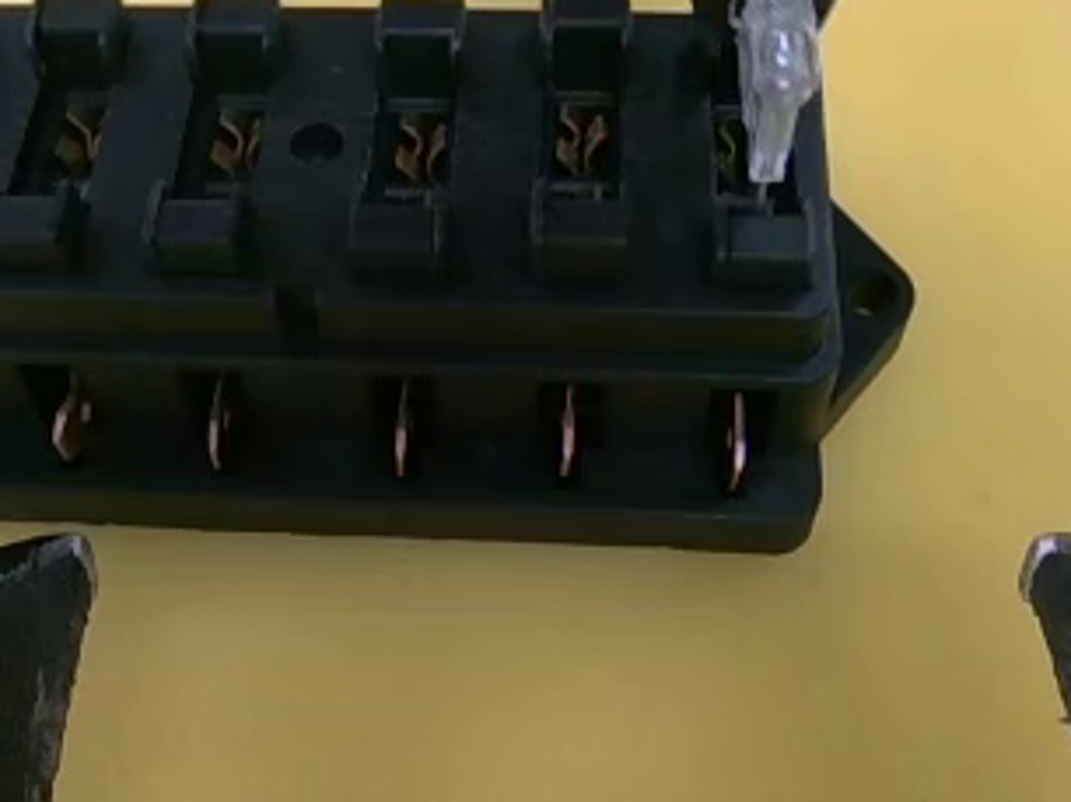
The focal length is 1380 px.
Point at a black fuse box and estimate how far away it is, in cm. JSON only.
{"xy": [215, 264], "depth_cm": 12.5}
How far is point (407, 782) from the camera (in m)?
0.13
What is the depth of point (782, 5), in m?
0.11
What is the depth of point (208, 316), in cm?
12.8
